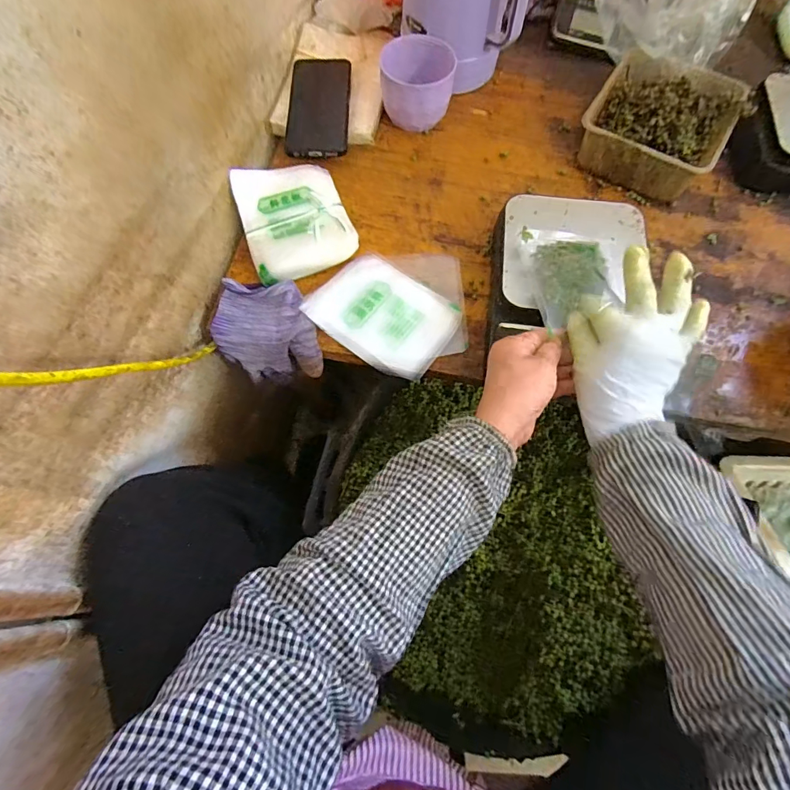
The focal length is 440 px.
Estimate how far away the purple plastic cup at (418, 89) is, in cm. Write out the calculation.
Edge pixels: (418, 34), (418, 132)
Actual span parallel to the image plane ≈ 12.5 cm
Span in pixels = 132 - 34 = 98 px
Distance = focal length * actual span / span in pixels = 440 * 12.5 / 98 = 56.1 cm
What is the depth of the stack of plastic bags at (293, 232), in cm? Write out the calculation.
Edge pixels: (279, 168), (312, 275)
Actual span parallel to the image plane ≈ 12.7 cm
Span in pixels = sqrt((312 - 279)^2 + (275 - 168)^2) = 112 px
Distance = focal length * actual span / span in pixels = 440 * 12.7 / 112 = 49.9 cm
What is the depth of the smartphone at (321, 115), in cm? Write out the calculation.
Edge pixels: (320, 59), (315, 158)
Actual span parallel to the image plane ≈ 12.7 cm
Span in pixels = sqrt((320 - 315)^2 + (158 - 59)^2) = 99 px
Distance = focal length * actual span / span in pixels = 440 * 12.7 / 99 = 56.4 cm
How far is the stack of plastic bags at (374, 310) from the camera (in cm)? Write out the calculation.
Edge pixels: (303, 313), (463, 314)
Actual span parallel to the image plane ≈ 17.0 cm
Span in pixels = sqrt((463 - 303)^2 + (314 - 313)^2) = 160 px
Distance = focal length * actual span / span in pixels = 440 * 17.0 / 160 = 46.8 cm
